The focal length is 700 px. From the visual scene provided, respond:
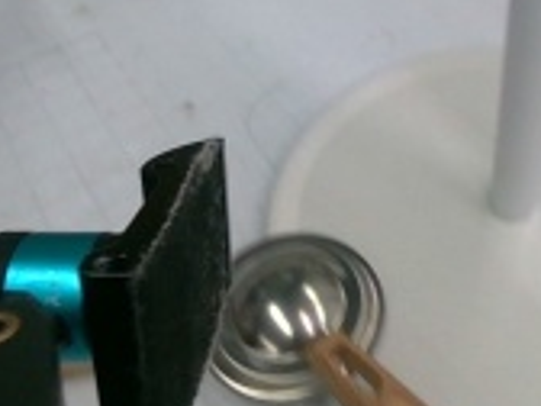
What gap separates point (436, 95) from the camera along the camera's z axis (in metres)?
0.338

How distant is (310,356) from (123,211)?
13.4 centimetres

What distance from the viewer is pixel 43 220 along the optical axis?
0.342 m

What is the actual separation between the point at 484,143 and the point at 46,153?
8.68 inches

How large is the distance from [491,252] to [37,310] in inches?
9.22

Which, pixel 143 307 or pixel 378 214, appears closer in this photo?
pixel 143 307

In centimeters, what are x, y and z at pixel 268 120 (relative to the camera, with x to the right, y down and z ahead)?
(0.0, -4.3, 36.1)

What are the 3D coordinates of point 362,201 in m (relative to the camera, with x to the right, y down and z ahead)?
(0.041, -0.001, 0.304)

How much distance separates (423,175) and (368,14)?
0.458ft

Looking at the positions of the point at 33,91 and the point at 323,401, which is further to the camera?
the point at 33,91

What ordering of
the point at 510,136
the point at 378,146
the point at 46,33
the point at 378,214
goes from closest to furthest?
the point at 510,136, the point at 378,214, the point at 378,146, the point at 46,33

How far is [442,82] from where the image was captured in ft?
1.124

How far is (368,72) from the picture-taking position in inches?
14.64

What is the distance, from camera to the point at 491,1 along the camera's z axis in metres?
0.395

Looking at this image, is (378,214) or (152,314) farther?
(378,214)

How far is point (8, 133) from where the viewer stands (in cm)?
38.5

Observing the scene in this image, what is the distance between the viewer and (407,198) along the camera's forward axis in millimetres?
301

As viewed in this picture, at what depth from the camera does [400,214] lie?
0.297 m

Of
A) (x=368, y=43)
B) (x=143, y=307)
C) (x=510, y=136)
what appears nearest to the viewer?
(x=143, y=307)

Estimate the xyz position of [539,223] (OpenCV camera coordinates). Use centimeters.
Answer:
(11.1, 0.9, 28.1)

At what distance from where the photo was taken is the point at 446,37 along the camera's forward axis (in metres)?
0.381

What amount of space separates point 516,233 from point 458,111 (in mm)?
76

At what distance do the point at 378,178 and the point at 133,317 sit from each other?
0.248 meters
